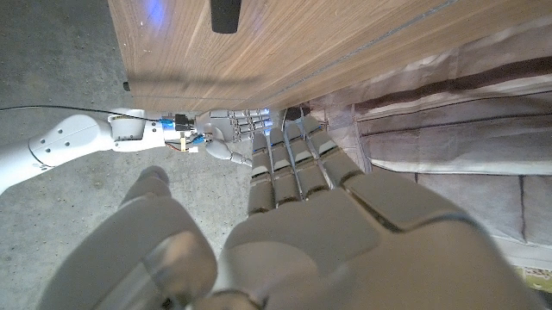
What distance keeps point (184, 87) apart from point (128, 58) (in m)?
0.203

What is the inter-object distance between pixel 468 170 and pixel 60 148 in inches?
35.32

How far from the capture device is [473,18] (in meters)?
0.376

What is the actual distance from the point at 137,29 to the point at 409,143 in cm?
69.1

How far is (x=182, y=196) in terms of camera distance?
89.0 cm

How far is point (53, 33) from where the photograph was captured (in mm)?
828

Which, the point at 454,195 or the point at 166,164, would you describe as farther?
the point at 166,164

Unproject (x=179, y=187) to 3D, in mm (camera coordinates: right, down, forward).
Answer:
(-422, 117, 886)

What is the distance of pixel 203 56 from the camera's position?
1.353 feet

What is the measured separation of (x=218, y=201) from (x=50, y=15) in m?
1.026

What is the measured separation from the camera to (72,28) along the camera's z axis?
33.84 inches

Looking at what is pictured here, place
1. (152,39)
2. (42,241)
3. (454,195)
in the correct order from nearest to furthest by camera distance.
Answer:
(152,39) < (454,195) < (42,241)

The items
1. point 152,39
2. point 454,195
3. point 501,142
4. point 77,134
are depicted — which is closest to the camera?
point 152,39

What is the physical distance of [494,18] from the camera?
1.259 ft

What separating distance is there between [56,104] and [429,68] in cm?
140.1

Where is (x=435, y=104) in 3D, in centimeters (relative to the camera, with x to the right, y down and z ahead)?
(44.9, -13.9, 53.1)

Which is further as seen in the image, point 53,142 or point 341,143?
point 341,143

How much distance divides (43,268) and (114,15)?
3.064 ft

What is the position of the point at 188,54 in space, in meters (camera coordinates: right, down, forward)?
(-0.172, -0.199, 0.399)

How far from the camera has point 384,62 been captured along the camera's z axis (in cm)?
55.5

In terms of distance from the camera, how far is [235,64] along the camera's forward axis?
1.535 feet

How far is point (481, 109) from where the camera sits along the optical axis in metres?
0.463

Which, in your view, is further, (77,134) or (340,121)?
(340,121)
